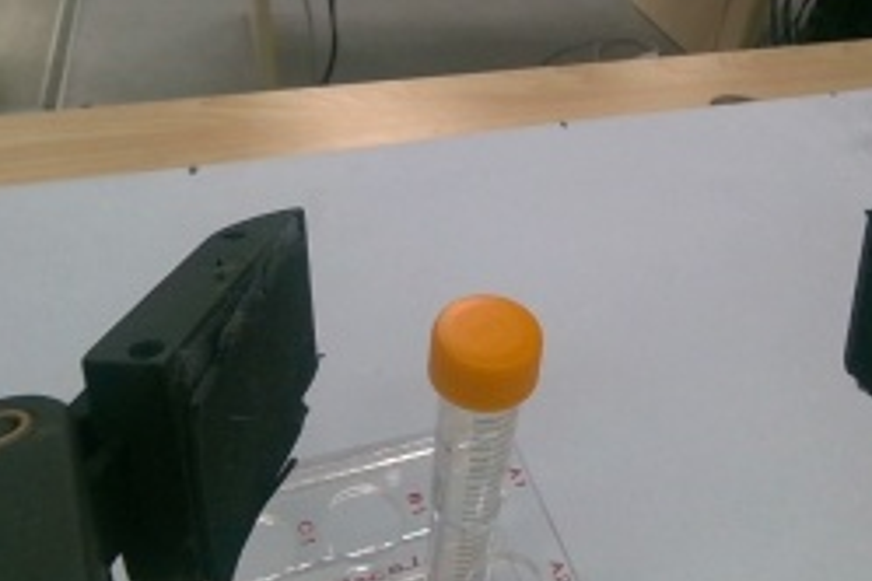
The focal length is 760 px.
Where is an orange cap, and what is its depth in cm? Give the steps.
Position in the image: (485, 330)
Edges: (486, 295), (486, 411)
Size in the image = 411 - 295 = 116 px
Actual size: about 2.2 cm
Distance from the camera = focal length * actual size / size in the image = 760 * 2.2 / 116 = 14.4 cm
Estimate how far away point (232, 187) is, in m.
0.36
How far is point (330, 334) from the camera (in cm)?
29.5
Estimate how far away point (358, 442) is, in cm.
25.7
